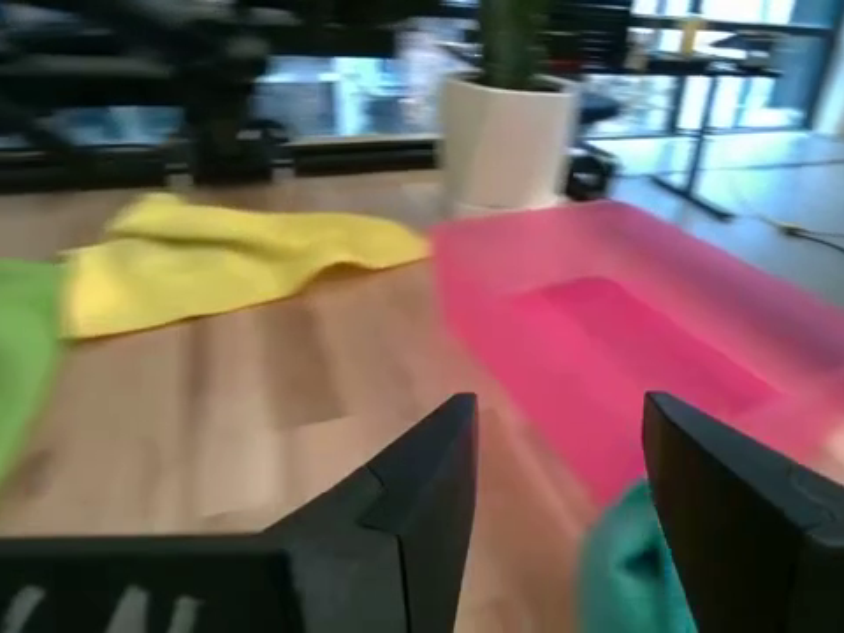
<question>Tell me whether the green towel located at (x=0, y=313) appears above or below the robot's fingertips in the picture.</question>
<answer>The green towel located at (x=0, y=313) appears above the robot's fingertips in the picture.</answer>
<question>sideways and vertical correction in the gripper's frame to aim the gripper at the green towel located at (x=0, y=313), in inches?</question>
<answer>You'd move 13.2 inches left and 2.7 inches down.</answer>
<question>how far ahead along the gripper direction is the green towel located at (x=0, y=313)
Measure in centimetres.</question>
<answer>Around 24.0 centimetres forward.</answer>
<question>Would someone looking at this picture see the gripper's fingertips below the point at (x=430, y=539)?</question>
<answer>No.</answer>
